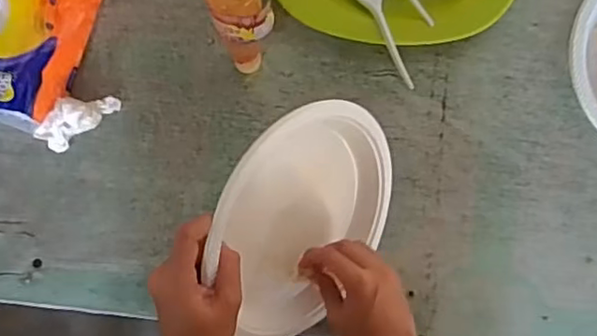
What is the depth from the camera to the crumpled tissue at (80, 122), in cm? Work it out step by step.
Edge pixels: (48, 148), (114, 97)
Physical size across the view ≈ 7.9 cm
Size in pixels = √((114 − 48)² + (148 − 97)²) = 83 px
Focal length ≈ 620 px
Distance from the camera = focal length × physical size / size in pixels = 620 × 7.9 / 83 = 59.0 cm
